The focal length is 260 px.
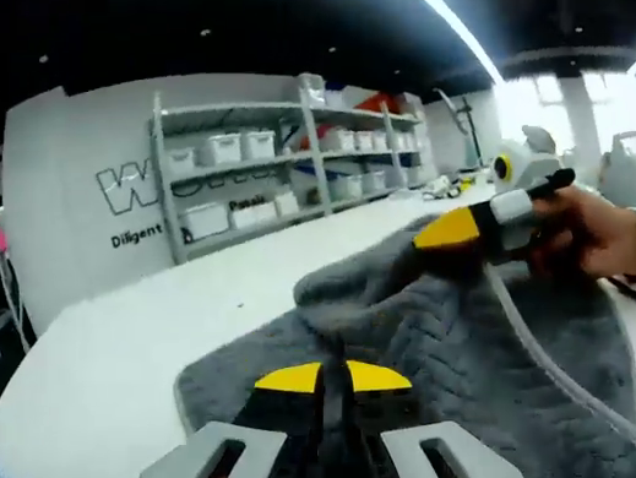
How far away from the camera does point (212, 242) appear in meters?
2.097

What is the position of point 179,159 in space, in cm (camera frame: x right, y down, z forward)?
(-114.6, -65.8, 186.7)

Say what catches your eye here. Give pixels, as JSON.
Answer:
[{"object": "grey towel", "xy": [446, 335]}]

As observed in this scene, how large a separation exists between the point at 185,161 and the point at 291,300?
79.50 inches

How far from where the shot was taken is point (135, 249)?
2.014 metres

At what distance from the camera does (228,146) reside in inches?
77.28

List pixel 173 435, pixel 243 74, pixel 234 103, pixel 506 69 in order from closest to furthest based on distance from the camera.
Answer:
pixel 173 435 < pixel 234 103 < pixel 243 74 < pixel 506 69

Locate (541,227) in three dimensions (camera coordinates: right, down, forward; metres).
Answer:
(0.178, -0.011, 0.151)

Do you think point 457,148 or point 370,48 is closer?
point 370,48

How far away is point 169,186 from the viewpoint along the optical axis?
1.682m

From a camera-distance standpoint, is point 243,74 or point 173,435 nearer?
point 173,435

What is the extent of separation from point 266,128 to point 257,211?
1146 millimetres

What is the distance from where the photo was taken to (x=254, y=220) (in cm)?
246.1

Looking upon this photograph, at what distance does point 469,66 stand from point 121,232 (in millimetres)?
5781

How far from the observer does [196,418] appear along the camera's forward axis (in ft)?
0.447

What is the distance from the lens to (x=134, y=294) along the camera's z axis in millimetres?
552

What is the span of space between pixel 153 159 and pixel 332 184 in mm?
2149

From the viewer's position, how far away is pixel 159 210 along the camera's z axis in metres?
2.179
